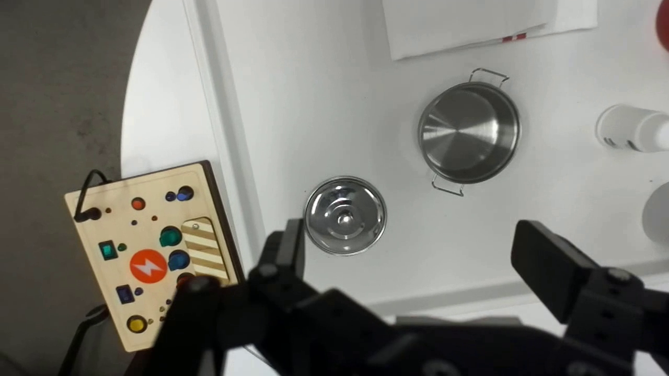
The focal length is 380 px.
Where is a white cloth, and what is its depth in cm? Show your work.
Location: (430, 25)
Endpoints: (387, 30), (571, 30)
Apparent span = 571 - 387 = 184 px
Real span: about 18.6 cm
Distance from the camera = focal length * real span / apparent span = 380 * 18.6 / 184 = 38.4 cm
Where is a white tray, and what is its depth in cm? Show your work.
Location: (316, 103)
Endpoints: (426, 56), (426, 309)
Apparent span = 309 - 56 = 253 px
Real span: about 28.6 cm
Distance from the camera = focal length * real span / apparent span = 380 * 28.6 / 253 = 43.0 cm
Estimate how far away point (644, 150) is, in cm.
36.2
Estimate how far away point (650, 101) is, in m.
0.407
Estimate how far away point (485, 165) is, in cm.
40.7
